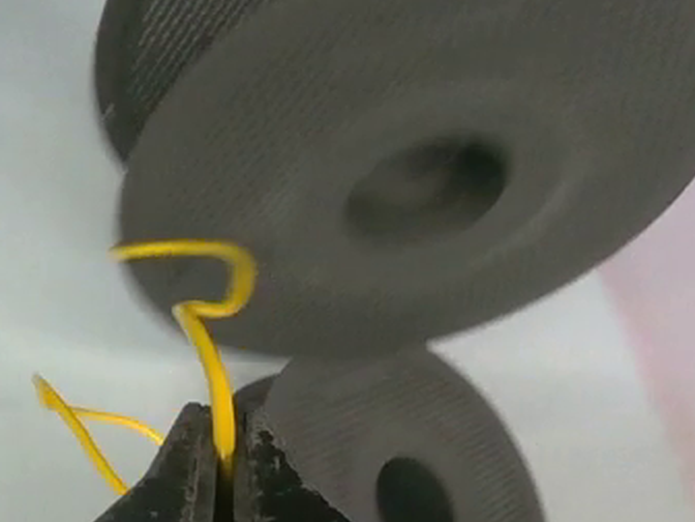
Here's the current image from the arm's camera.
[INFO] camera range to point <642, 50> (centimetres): 26
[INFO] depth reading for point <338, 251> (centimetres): 30
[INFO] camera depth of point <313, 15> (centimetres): 22
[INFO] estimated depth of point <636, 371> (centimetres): 79
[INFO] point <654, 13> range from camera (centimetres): 25
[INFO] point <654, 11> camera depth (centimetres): 24
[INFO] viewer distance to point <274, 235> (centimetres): 28
